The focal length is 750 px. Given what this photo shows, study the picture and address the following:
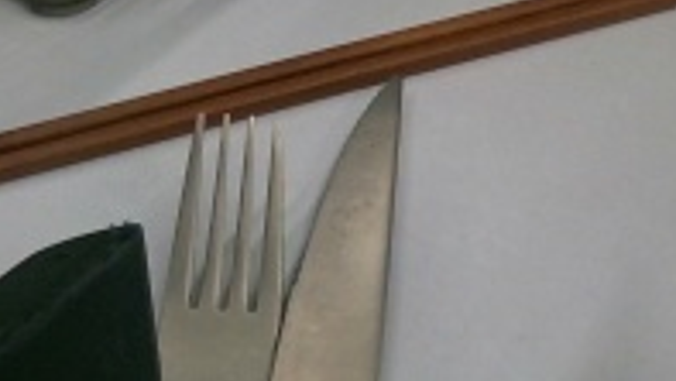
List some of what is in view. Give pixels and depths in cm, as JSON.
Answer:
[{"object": "fork", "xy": [221, 307], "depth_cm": 16.2}]

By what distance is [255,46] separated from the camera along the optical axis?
21.9 cm

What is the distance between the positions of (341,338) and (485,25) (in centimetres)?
11.2

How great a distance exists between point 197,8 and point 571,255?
13.2 centimetres

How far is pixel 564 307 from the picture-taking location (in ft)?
0.534

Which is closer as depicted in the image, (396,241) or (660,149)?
(396,241)

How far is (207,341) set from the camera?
15.4 cm

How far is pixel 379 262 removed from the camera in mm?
166

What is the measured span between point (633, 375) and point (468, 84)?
0.314ft

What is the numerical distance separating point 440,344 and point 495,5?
4.95 inches

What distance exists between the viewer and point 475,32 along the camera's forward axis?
21.9 centimetres

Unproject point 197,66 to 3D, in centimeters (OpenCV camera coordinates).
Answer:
(-3.7, -3.4, 21.3)

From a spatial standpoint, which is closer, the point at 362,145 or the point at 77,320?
the point at 77,320

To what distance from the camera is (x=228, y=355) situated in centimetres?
15.2

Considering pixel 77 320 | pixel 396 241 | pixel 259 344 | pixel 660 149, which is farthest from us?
pixel 660 149

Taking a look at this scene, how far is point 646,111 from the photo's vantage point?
206 mm

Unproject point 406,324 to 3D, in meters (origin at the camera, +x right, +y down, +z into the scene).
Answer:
(0.015, 0.029, 0.160)

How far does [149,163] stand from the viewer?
0.189m
